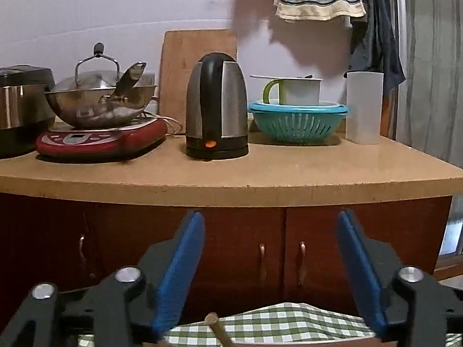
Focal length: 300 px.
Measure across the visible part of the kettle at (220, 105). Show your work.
True span ≈ 13.7 cm
Opposite edges: (186, 106), (246, 105)
Span in the image = √((246 − 186)² + (106 − 105)²) = 60 px
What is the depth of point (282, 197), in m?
0.49
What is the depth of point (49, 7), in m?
0.89
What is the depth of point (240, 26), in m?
0.99
